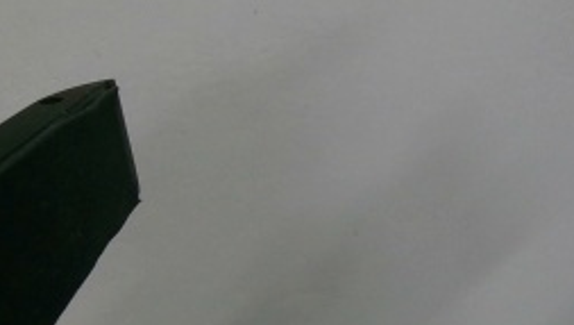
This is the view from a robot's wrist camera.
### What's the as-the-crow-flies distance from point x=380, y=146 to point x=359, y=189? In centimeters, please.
1.8 cm

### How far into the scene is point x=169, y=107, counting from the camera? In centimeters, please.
18.9 cm

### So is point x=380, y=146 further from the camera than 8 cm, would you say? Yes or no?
yes

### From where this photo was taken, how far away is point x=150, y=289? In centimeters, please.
16.0 cm

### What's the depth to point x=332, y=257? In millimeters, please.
158 mm

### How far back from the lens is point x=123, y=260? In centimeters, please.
16.5 cm

